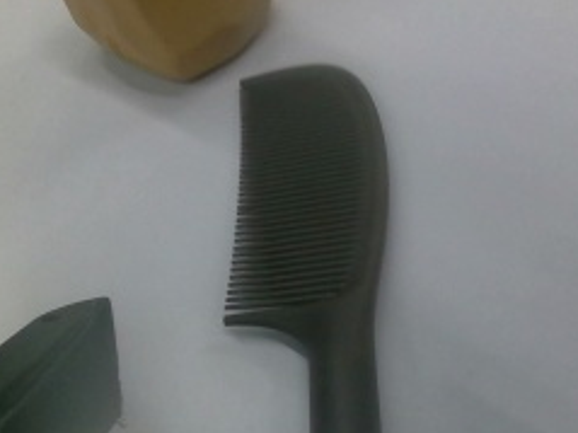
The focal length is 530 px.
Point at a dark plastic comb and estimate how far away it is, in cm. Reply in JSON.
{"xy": [313, 160], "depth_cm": 18.2}
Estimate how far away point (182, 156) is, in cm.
19.7
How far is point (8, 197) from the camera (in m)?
0.203
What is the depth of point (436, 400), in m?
0.147
